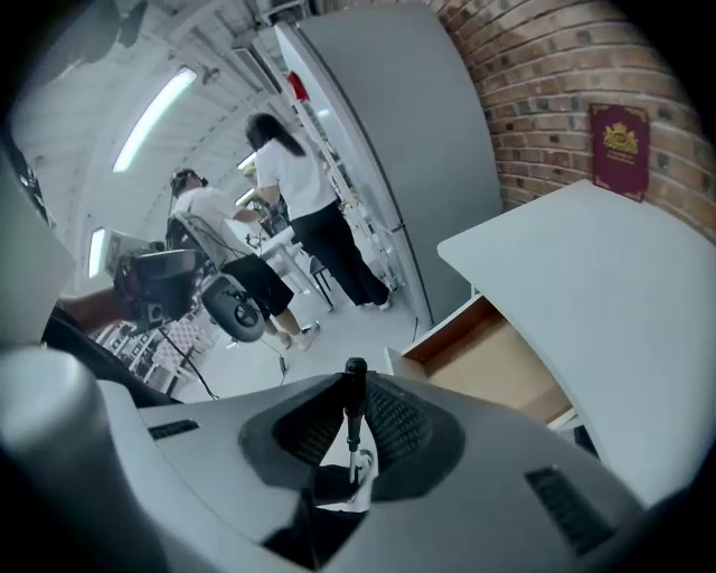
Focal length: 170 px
Q1. is the drawer at column 492, row 360 nearer to camera compared to the tall grey cabinet at column 391, row 146
A1. yes

Q2. How far from the drawer at column 492, row 360 is the tall grey cabinet at column 391, row 146?
A2. I'd say 66.8 cm.

Q3. Camera-to-point at column 383, row 348 range?
A3. 105.2 cm or so.

Q4. Distance, the point at column 424, row 317 to the point at column 262, row 319?
A4. About 99.9 cm apart.

Q5. Would you say the point at column 345, row 165 or the point at column 245, row 157 is farther from the camera?
A5. The point at column 245, row 157 sits farther back.

